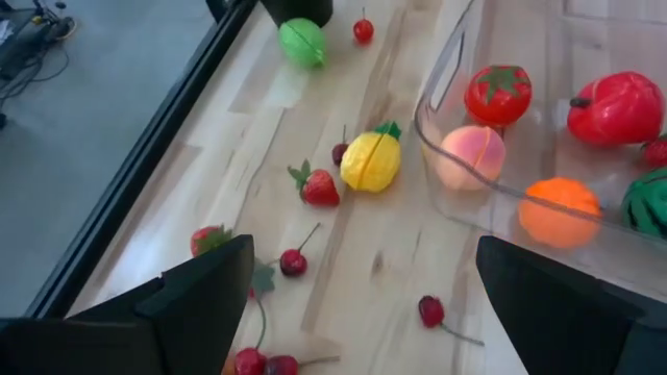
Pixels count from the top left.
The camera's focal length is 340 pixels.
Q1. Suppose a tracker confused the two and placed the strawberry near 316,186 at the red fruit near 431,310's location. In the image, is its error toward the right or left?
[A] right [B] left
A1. A

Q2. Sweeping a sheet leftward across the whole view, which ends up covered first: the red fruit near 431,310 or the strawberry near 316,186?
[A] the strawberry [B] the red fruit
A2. B

